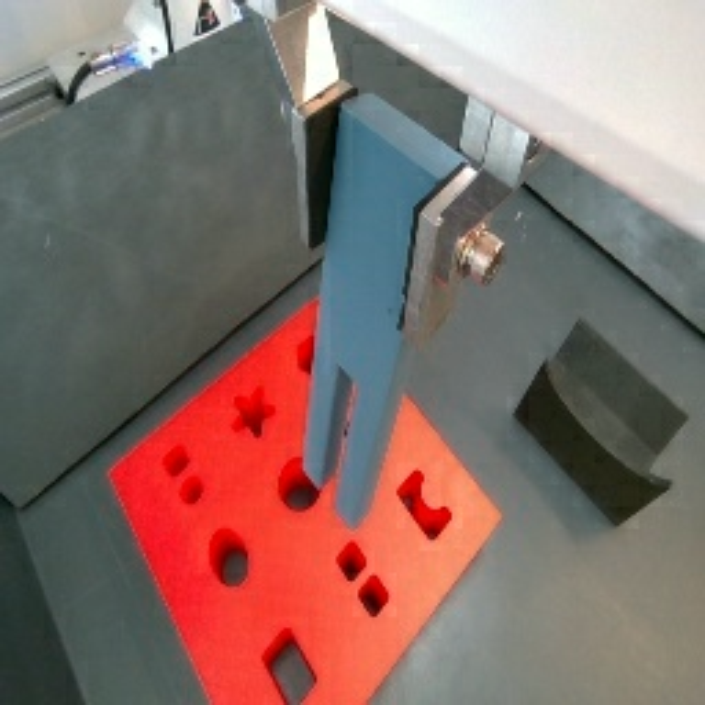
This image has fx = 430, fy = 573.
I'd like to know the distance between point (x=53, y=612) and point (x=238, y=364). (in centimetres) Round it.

Best guess: 21 cm.

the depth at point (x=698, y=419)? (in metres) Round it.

Approximately 0.44 m.

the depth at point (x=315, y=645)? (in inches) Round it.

The depth is 12 in.

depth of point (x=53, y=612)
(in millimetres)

About 346 mm from the camera.

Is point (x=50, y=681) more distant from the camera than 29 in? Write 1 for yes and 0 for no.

0

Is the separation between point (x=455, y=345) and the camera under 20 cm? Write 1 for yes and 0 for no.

0

